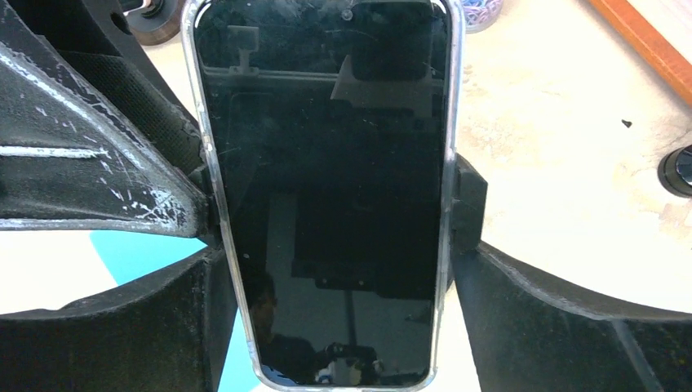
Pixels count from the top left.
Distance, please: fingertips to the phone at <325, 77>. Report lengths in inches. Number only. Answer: 2.9
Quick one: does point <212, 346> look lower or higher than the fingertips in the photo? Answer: lower
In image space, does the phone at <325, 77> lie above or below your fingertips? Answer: above
